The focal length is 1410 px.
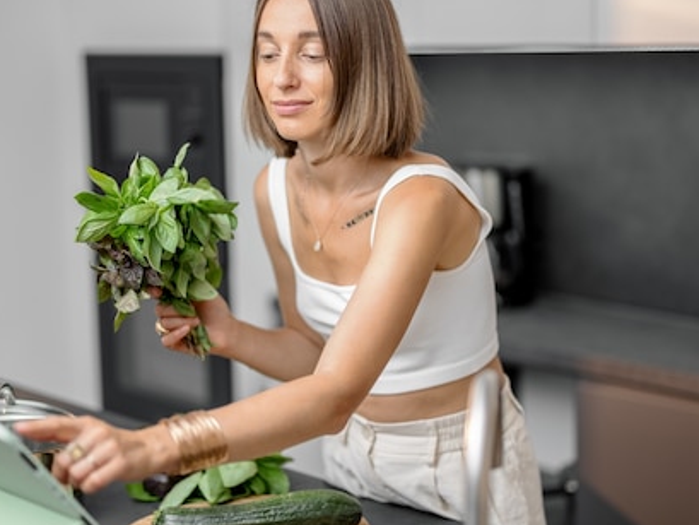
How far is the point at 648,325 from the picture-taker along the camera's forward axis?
11.8 ft

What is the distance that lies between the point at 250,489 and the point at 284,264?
0.48 metres

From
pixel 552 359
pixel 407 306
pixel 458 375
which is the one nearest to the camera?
pixel 407 306

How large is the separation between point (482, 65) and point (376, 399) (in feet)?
6.41

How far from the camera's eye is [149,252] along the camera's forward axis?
177 centimetres

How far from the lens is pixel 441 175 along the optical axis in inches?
80.6

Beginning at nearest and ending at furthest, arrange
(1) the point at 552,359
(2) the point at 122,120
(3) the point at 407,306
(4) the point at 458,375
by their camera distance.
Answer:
(3) the point at 407,306, (4) the point at 458,375, (1) the point at 552,359, (2) the point at 122,120

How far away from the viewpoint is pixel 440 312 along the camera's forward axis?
218 centimetres

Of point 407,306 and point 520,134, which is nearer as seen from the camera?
point 407,306

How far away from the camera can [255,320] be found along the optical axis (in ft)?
13.8

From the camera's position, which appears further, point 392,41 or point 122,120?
point 122,120

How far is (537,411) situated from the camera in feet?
12.9

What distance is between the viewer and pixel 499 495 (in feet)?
7.30

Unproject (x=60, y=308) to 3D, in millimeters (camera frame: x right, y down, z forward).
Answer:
(-1016, 162, 4962)

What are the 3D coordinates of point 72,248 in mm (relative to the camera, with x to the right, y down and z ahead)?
(-968, -48, 4935)

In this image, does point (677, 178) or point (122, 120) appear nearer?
point (677, 178)

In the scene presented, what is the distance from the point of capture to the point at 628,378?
3218mm

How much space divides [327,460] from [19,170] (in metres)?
2.75

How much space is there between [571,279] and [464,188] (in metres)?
1.91

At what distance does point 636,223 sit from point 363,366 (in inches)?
82.6

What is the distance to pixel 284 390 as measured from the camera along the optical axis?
1.67 meters

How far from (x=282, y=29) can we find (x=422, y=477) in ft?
2.35

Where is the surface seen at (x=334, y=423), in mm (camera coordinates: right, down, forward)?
(-19, 198, 1732)
